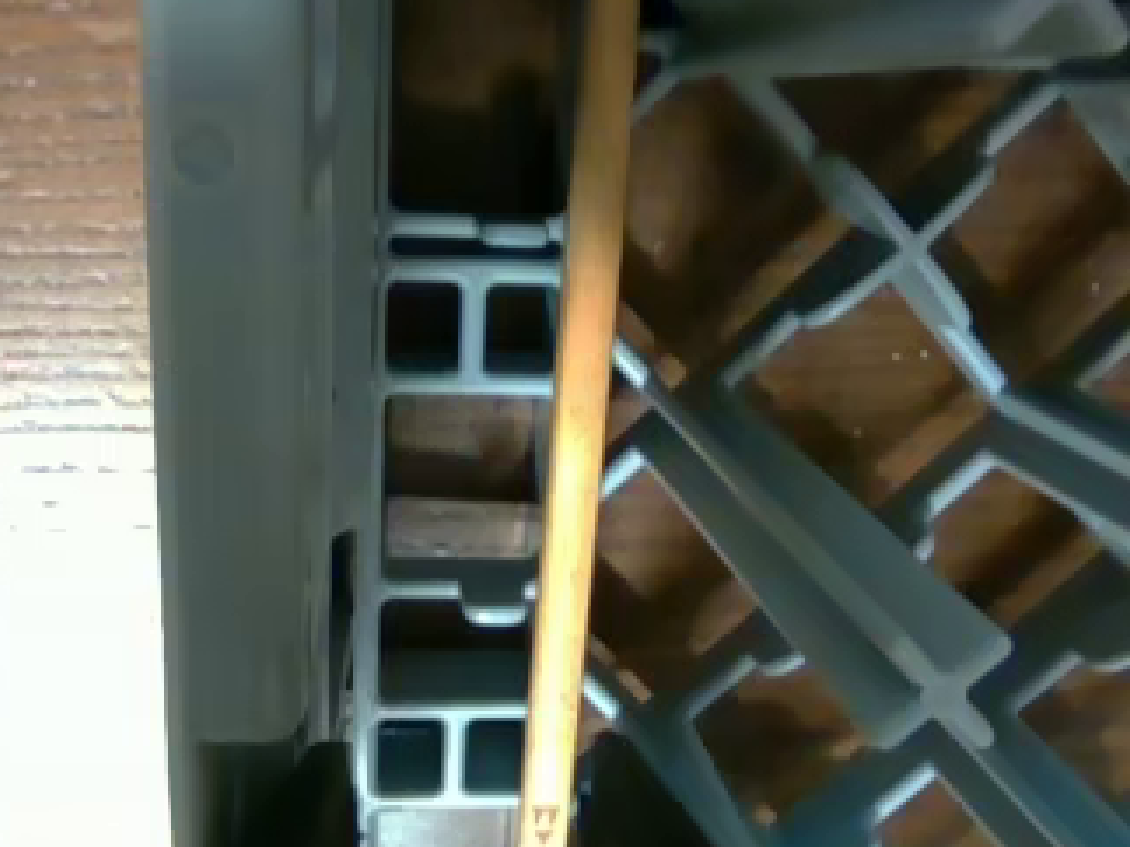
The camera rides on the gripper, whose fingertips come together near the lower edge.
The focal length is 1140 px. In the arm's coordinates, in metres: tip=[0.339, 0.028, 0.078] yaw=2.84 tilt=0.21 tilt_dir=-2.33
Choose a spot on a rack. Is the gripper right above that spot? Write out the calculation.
Rack: pixel (253, 320)
Going straight down, the gripper lands at: (400, 521)
Offset right in the picture ≈ -0.013 m
Offset up in the picture ≈ 0.045 m
Picture right, in the arm's axes = (cos(yaw), sin(yaw)) = (cos(2.84), sin(2.84)) = (-0.955, 0.297)
Picture up, in the arm's axes = (-sin(yaw), cos(yaw)) = (-0.297, -0.955)
Move = offset right × picture right + offset up × picture up = -0.013 × (-0.955, 0.297) + 0.045 × (-0.297, -0.955) = (-0.001, -0.047) m
New position = tip + move = (0.339, 0.028) + (-0.001, -0.047) = (0.338, -0.019) m
Distance to move = √((-0.001)² + (-0.047)²) = 0.047 m
Lined up (within 0.02 m)? 0.047 ≥ 0.02, so no
